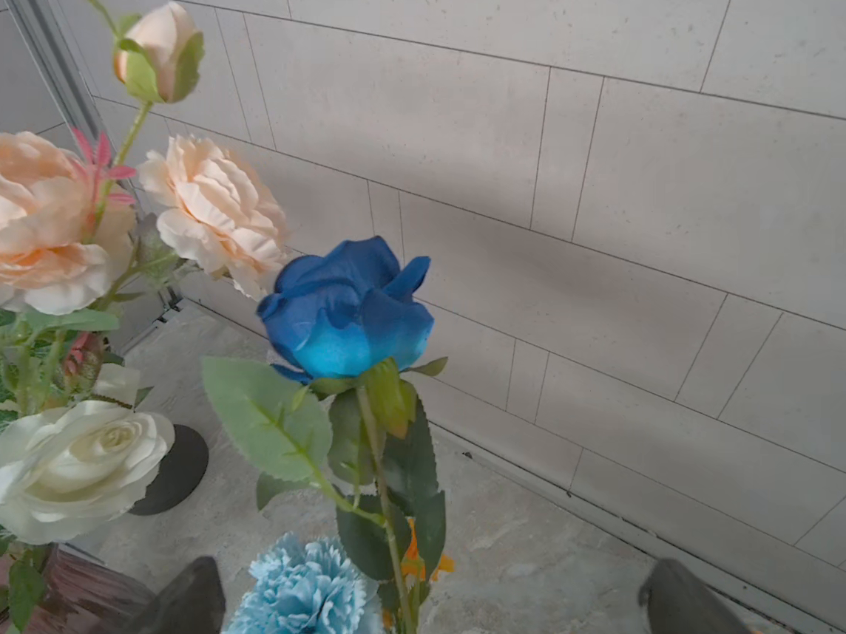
Prompt: Still short of the light blue carnation at (302,626) after the jaws advance 4.3 centimeters straight ahead? Return JSON.
Response: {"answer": true}

Prompt: how far is the light blue carnation at (302,626) off the gripper centerline, left or right (centimetres)? Return JSON. Positive means right.
Response: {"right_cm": -5.4}

Prompt: Up or down, in the image from the gripper's camera, to point the fingers at the light blue carnation at (302,626)? Return JSON.
Response: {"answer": "down"}

